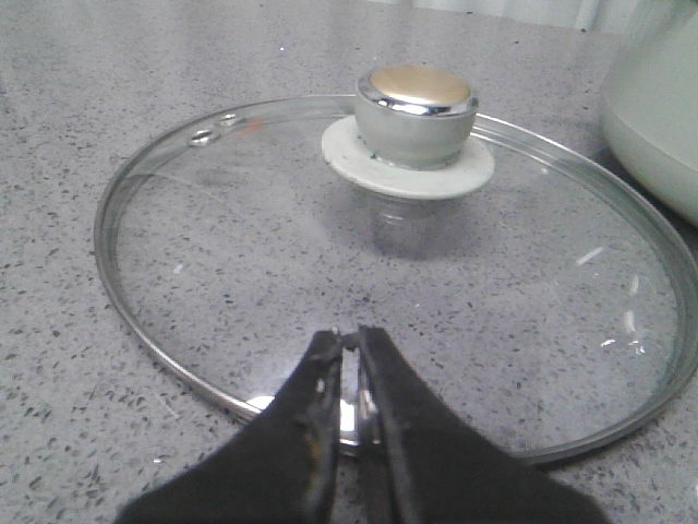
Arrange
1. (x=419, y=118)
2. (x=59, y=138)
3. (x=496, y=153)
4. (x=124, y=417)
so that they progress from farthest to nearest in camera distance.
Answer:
(x=496, y=153) > (x=59, y=138) > (x=419, y=118) > (x=124, y=417)

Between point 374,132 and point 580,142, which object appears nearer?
point 374,132

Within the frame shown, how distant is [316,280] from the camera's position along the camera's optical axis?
0.202m

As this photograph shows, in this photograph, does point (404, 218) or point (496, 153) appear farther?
point (496, 153)

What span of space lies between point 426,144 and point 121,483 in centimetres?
14.8

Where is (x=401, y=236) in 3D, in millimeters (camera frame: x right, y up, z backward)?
(22, 2, -231)

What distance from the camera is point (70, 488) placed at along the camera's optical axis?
0.131 metres

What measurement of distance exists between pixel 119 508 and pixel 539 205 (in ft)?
0.709

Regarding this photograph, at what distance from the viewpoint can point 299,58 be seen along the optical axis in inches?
16.35

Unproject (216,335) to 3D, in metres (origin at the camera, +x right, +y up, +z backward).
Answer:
(-0.043, -0.031, -0.175)

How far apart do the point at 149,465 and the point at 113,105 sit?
233 millimetres

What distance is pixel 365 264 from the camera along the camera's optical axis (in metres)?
0.212

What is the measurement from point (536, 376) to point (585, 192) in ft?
0.464

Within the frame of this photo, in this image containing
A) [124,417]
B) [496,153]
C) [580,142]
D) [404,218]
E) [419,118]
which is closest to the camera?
[124,417]

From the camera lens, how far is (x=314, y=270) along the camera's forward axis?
206 millimetres

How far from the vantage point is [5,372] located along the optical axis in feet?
0.510

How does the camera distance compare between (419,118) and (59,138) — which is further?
(59,138)

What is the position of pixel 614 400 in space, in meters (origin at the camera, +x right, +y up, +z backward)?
(0.083, -0.050, -0.169)

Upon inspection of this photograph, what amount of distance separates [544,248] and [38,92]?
0.949ft

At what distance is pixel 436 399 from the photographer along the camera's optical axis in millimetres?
84

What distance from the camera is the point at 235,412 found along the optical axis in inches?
5.94

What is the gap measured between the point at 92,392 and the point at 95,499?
3.2cm

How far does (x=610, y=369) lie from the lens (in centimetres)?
18.0
